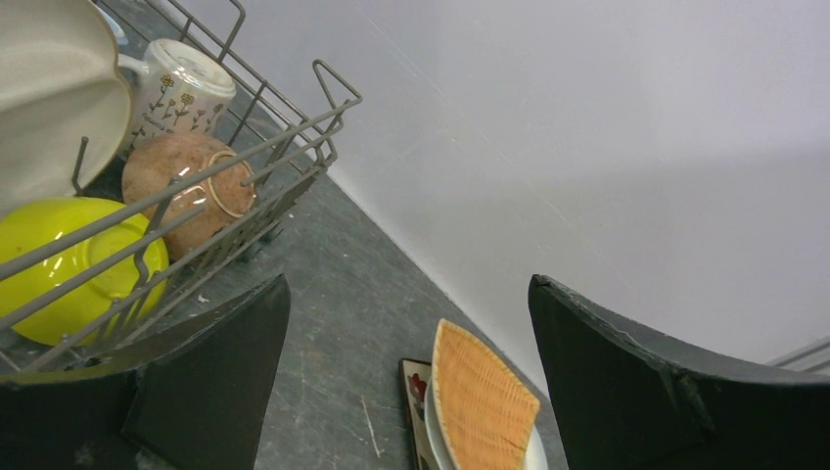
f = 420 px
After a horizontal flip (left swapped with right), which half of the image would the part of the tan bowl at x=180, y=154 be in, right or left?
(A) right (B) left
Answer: (A) right
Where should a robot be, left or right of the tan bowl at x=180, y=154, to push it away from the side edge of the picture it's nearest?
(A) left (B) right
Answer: (A) left
